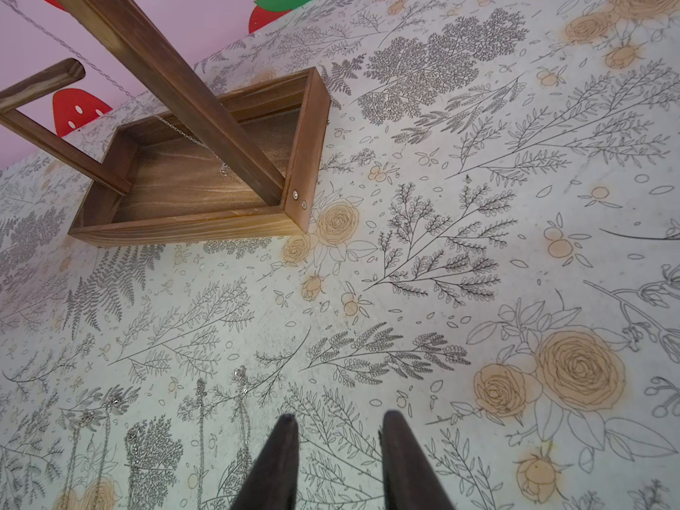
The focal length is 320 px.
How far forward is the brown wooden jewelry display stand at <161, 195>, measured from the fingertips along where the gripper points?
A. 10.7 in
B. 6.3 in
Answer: A
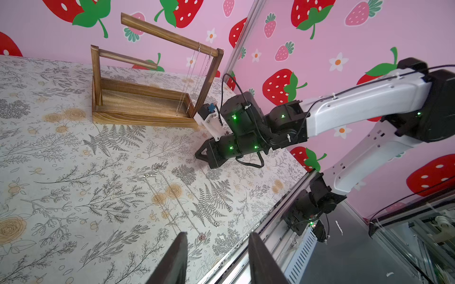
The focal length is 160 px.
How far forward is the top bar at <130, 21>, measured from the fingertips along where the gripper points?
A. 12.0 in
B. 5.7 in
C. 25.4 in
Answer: A
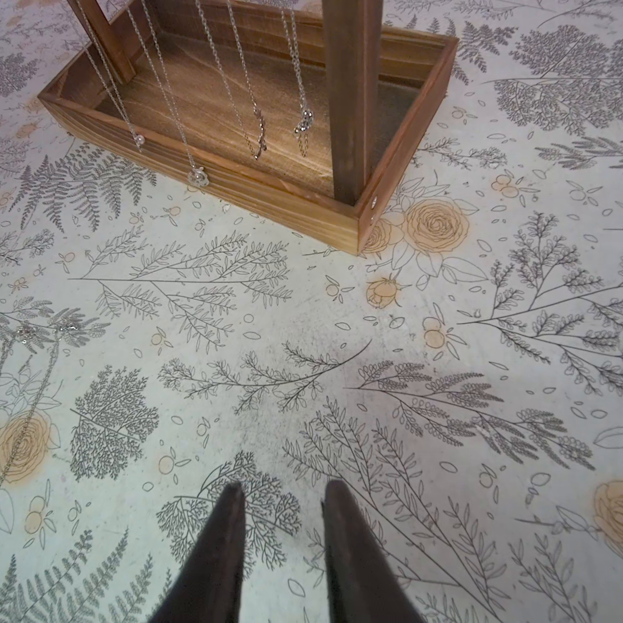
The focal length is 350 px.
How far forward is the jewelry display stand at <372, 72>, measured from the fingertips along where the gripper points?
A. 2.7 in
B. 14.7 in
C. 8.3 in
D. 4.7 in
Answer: D
